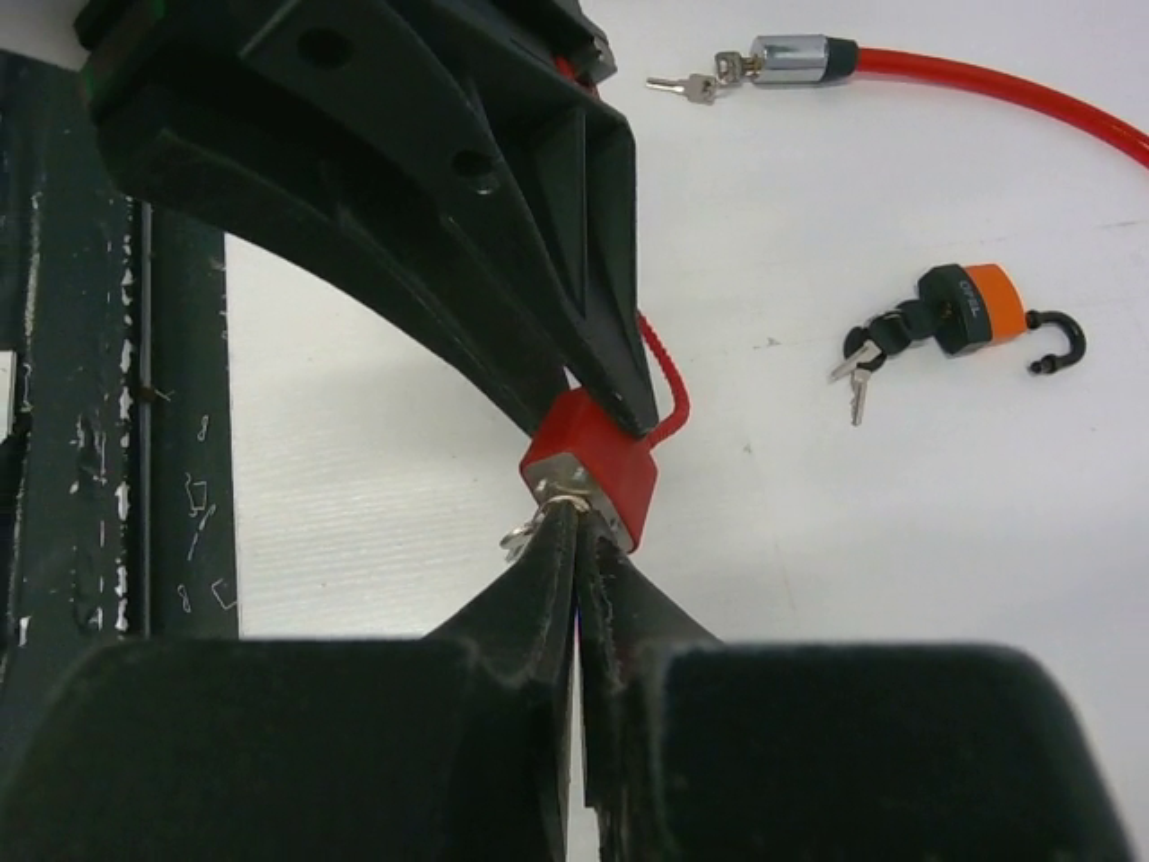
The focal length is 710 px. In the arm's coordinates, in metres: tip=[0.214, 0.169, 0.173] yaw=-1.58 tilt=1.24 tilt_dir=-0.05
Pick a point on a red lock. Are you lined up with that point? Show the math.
Red lock: pixel (584, 457)
Spot straight below the gripper: (540, 617)
Error right in the picture ~ 0.002 m
Error up in the picture ~ 0.017 m
Picture right, in the arm's axes = (cos(yaw), sin(yaw)) = (cos(-1.58), sin(-1.58)) = (-0.009, -1.000)
Picture up, in the arm's axes = (-sin(yaw), cos(yaw)) = (1.000, -0.009)
Move = error right * picture right + error up * picture up = 0.002 * (-0.009, -1.000) + 0.017 * (1.000, -0.009) = (0.017, -0.002) m
Goal = tip + move = (0.214, 0.169) + (0.017, -0.002) = (0.231, 0.167) m
Distance to move = sqrt(0.017**2 + (-0.002)**2) = 0.017 m
Lined up (within 0.02 m)? 0.017 < 0.02, so yes
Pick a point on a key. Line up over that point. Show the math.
Key: pixel (701, 88)
Spot straight below the gripper: (540, 617)
Error right in the picture ~ 0.086 m
Error up in the picture ~ 0.298 m
Picture right, in the arm's axes = (cos(yaw), sin(yaw)) = (cos(-1.58), sin(-1.58)) = (-0.009, -1.000)
Picture up, in the arm's axes = (-sin(yaw), cos(yaw)) = (1.000, -0.009)
Move = error right * picture right + error up * picture up = 0.086 * (-0.009, -1.000) + 0.298 * (1.000, -0.009) = (0.297, -0.089) m
Goal = tip + move = (0.214, 0.169) + (0.297, -0.089) = (0.511, 0.080) m
Distance to move = sqrt(0.297**2 + (-0.089)**2) = 0.310 m
Already lined up (within 0.02 m)? 0.310 >= 0.02, so no
